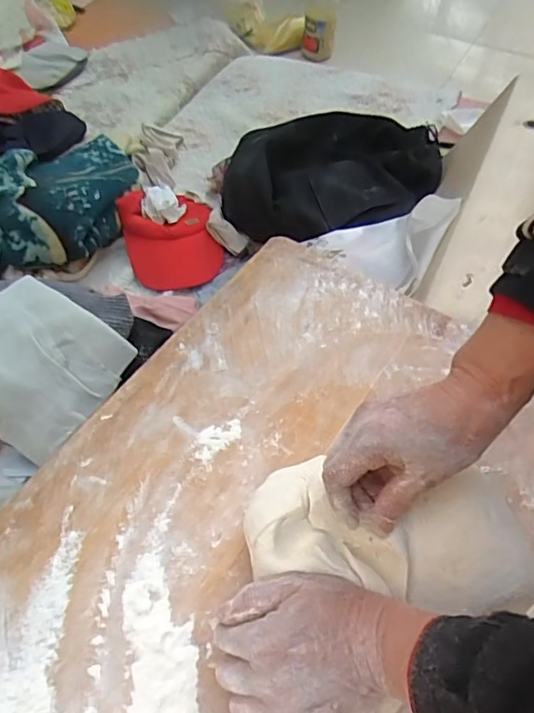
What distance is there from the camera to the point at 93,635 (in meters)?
0.373

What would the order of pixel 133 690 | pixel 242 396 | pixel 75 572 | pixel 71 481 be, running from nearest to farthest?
pixel 133 690
pixel 75 572
pixel 71 481
pixel 242 396

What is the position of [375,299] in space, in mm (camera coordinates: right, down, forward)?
(113, -60, 562)

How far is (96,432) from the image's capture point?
461 millimetres

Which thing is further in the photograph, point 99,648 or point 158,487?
point 158,487

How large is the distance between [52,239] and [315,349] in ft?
1.802

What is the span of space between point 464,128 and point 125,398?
1.015m

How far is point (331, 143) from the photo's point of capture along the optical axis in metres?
0.943

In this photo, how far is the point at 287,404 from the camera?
488 mm

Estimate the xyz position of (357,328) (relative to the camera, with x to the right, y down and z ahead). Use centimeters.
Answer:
(9.0, -2.9, 53.9)

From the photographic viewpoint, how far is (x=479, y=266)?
60.6 cm

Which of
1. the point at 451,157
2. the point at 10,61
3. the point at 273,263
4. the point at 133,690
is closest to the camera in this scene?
the point at 133,690

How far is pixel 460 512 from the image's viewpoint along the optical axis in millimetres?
365

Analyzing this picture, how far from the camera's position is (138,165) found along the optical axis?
1.027 metres

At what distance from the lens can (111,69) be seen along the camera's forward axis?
1.257m

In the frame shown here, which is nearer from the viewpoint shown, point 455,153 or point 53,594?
point 53,594

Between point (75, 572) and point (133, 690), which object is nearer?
point (133, 690)

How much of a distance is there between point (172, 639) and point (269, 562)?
9.1 centimetres

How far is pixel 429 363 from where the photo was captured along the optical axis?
51.9cm

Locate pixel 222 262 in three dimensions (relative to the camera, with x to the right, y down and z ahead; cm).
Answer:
(-8.6, -17.8, 98.7)

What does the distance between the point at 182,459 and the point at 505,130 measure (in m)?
0.635

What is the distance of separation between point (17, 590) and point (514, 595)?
0.344 metres
